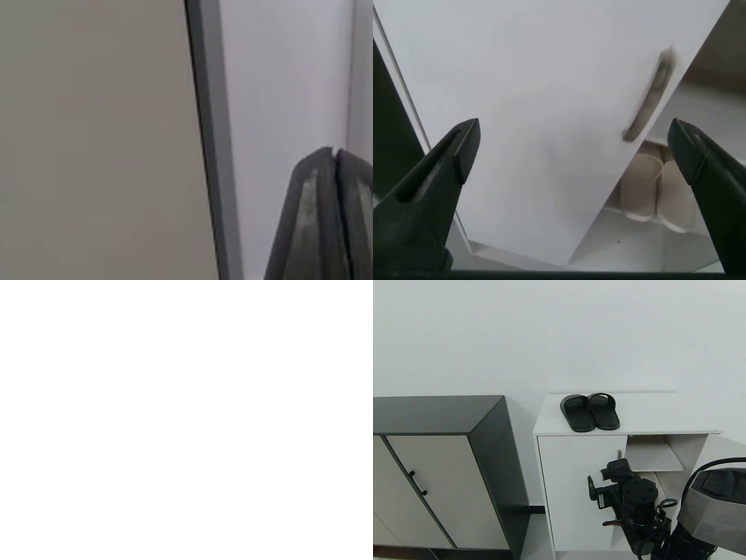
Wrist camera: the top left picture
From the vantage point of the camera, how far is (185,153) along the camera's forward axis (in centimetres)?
54.9

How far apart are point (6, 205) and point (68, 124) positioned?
0.115m

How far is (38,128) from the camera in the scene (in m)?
0.544

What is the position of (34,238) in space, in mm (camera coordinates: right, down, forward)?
(-148, 100, 612)

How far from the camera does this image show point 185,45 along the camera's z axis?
49.3cm

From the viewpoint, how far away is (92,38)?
0.496 meters

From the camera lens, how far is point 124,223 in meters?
0.596

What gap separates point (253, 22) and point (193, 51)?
0.936 feet

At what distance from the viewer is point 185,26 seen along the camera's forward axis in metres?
0.484

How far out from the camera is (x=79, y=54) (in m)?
0.504

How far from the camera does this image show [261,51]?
78.1 cm

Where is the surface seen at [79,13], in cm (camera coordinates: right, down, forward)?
(-8.0, -9.7, 48.6)

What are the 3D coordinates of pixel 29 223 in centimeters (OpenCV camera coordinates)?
(-15.1, 8.4, 60.2)

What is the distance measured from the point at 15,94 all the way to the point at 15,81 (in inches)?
0.46

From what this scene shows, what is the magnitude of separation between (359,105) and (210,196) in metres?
0.258

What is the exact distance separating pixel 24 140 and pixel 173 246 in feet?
0.582

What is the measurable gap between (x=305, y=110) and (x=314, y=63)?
71 millimetres

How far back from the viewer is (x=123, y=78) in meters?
0.513
